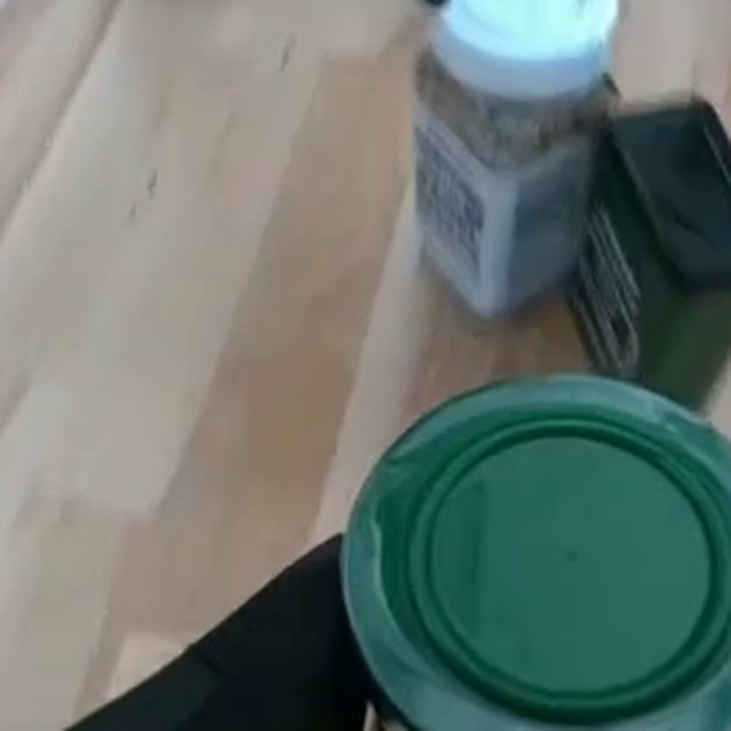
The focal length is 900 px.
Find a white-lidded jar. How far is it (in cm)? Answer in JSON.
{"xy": [514, 92], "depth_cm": 20.9}
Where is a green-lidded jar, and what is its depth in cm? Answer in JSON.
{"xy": [569, 561], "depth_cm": 8.6}
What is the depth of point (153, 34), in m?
0.351
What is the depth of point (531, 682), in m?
0.080
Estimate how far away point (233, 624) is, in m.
0.080
